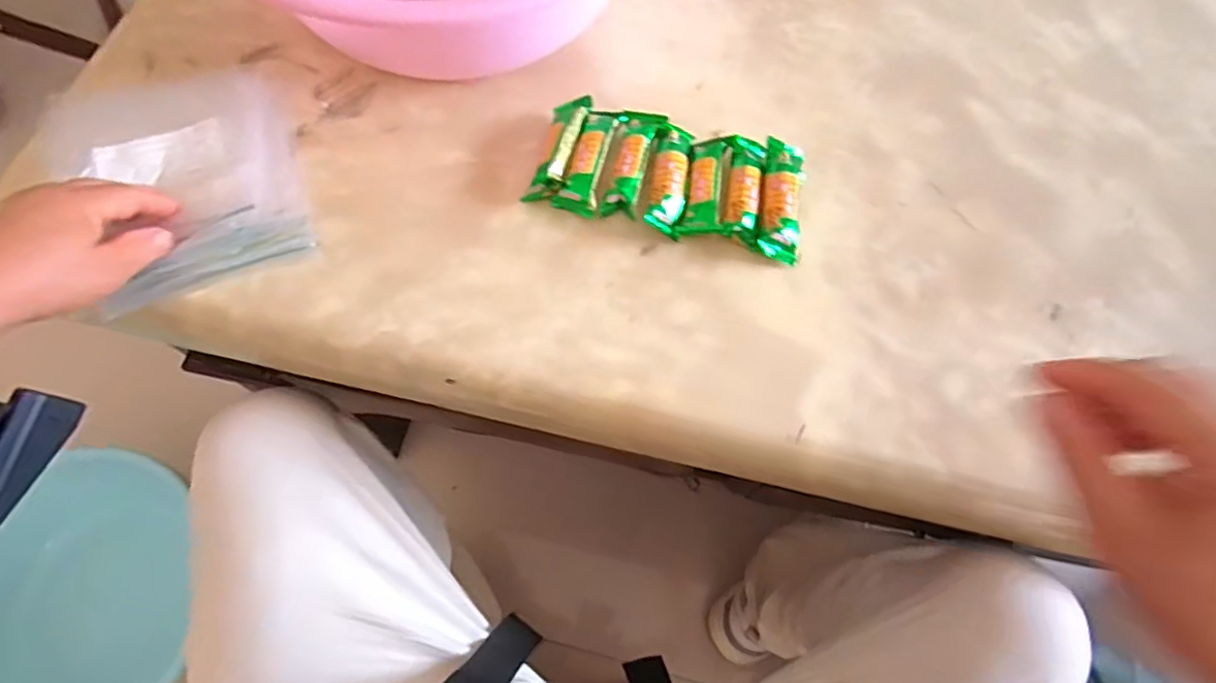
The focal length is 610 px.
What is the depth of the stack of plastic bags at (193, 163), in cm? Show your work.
Opposite edges: (50, 173), (273, 96)
Physical size ~ 16.1 cm
Apparent size = sqrt((273 - 50)**2 + (173 - 96)**2) = 236 px
Distance from the camera = focal length * physical size / apparent size = 610 * 16.1 / 236 = 41.6 cm
